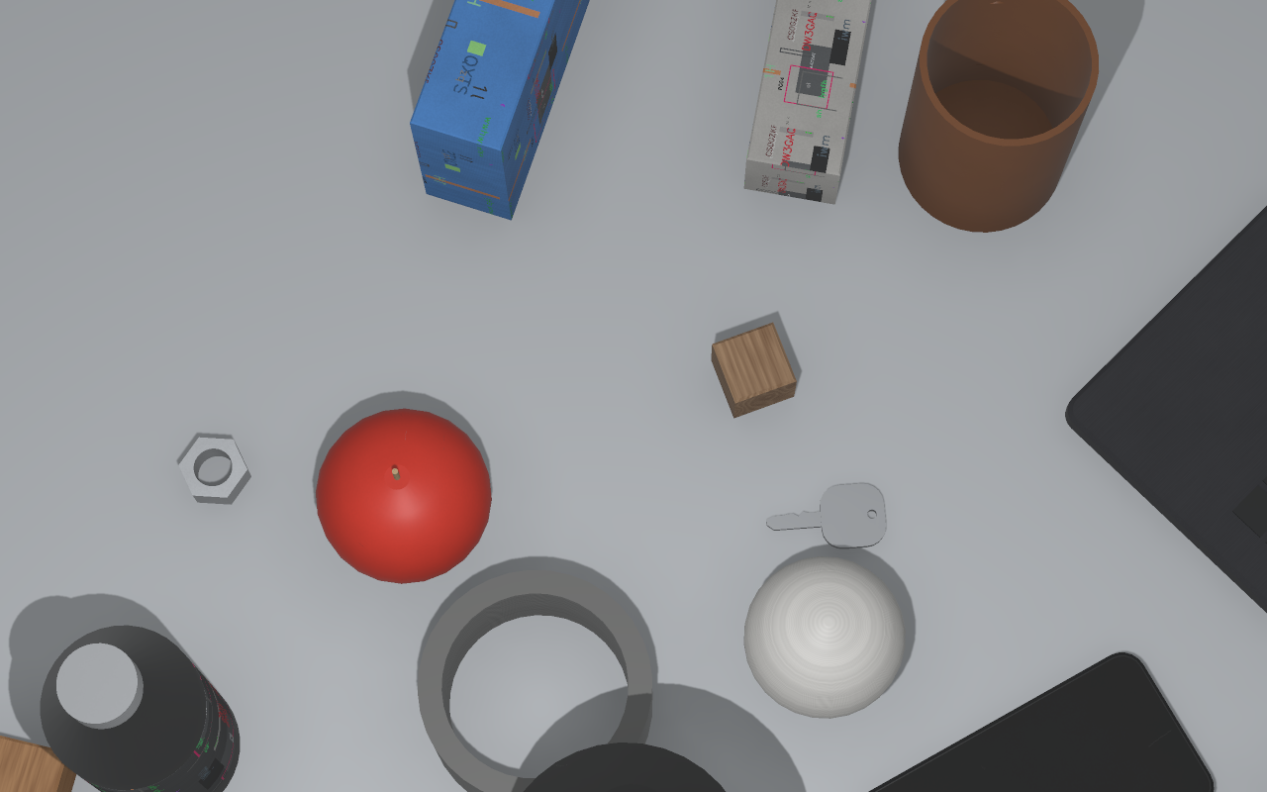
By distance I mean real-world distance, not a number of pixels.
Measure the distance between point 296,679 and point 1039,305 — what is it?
36.0 centimetres

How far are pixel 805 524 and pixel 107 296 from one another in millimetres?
321

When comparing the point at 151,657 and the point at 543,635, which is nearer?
the point at 151,657

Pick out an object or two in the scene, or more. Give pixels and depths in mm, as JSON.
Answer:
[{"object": "block", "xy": [753, 369], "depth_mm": 1265}, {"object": "nut", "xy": [204, 453], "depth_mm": 1276}]

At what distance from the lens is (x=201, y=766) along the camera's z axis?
1184 mm

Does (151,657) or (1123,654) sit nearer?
(151,657)

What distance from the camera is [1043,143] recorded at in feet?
3.953

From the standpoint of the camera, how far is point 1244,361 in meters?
1.281

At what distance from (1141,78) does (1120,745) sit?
301 mm

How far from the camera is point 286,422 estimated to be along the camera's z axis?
1290 mm

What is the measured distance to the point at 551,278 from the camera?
4.283ft

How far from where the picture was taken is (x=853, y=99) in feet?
4.212

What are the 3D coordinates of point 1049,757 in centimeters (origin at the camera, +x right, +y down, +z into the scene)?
(17.3, 15.1, 124.1)

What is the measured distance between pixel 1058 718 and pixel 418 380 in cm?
31.0

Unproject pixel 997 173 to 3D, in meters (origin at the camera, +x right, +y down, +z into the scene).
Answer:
(0.151, -0.092, 1.234)

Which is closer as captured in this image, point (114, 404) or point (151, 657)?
point (151, 657)

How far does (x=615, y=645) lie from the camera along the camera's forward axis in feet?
4.055

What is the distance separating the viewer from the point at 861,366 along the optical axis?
4.245ft
